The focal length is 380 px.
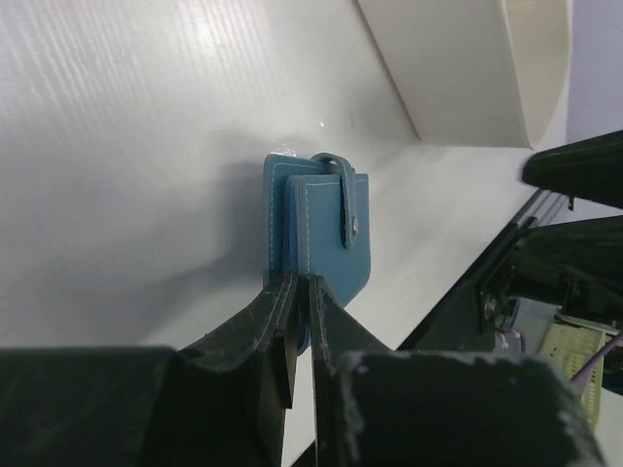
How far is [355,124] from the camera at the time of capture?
0.241 metres

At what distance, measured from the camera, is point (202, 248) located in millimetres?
177

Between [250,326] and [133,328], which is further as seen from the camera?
[133,328]

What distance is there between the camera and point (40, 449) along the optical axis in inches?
1.15

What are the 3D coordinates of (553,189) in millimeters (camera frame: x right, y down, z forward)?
(106, -21, 165)

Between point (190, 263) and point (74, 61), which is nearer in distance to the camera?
point (74, 61)

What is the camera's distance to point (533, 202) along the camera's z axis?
0.537 metres

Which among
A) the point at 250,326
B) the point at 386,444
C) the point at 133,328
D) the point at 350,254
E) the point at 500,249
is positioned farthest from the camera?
the point at 500,249

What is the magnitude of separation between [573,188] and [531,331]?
573 millimetres

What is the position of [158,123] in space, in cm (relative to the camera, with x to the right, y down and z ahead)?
(-6.3, -4.6, 15.4)

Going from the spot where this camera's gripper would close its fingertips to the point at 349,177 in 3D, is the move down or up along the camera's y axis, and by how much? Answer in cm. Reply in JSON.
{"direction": "up", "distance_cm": 4.4}

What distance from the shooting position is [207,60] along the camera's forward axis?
165mm

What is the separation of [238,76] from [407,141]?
5.95 inches

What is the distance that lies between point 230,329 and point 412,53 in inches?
8.28

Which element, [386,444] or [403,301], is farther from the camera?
[403,301]

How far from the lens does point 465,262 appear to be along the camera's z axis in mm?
399

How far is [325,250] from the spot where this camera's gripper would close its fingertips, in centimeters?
2.3

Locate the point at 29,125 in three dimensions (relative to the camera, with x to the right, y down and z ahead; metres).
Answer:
(-0.094, -0.036, 0.124)

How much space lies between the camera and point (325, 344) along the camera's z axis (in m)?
0.078

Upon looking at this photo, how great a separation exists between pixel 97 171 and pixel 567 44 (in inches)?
12.19

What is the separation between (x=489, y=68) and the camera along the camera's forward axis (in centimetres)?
20.8

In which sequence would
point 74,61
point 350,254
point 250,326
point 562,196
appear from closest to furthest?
point 250,326 → point 74,61 → point 350,254 → point 562,196

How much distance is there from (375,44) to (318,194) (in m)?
0.135

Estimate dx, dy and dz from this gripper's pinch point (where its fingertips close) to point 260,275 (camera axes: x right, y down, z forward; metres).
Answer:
(-0.024, 0.005, 0.055)

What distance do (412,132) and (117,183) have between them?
214 mm

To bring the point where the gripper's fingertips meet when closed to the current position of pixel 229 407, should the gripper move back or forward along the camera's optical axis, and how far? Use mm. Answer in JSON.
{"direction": "back", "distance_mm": 103}

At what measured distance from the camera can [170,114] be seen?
6.18 inches
